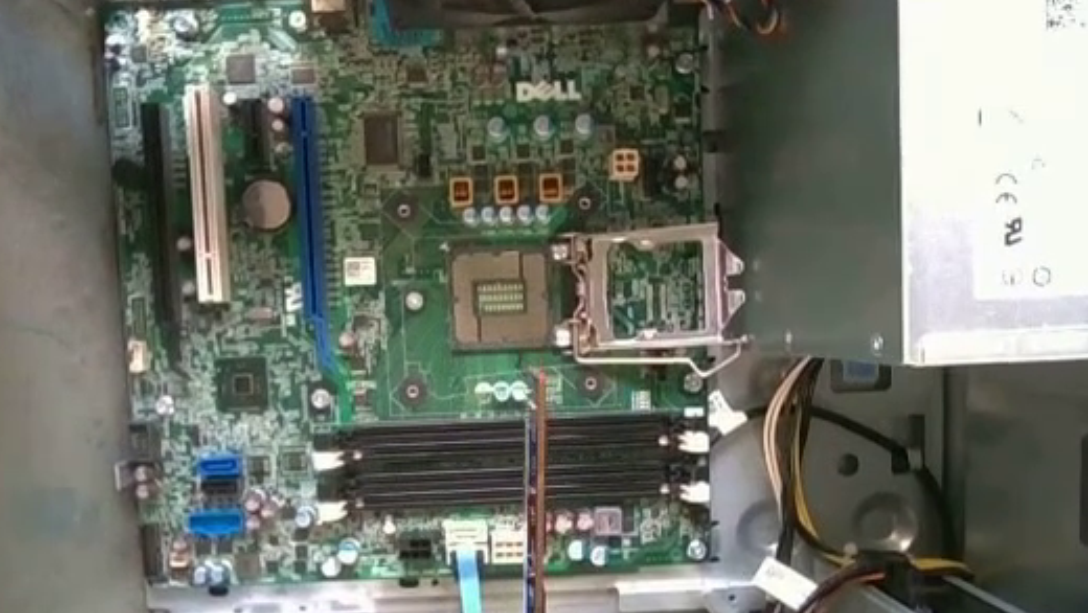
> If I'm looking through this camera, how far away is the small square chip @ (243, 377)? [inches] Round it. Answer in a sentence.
Looking through the camera, the small square chip @ (243, 377) is about 14 in away.
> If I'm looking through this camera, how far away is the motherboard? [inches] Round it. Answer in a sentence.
Looking through the camera, the motherboard is about 13 in away.
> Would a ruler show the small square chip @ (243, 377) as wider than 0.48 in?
Yes.
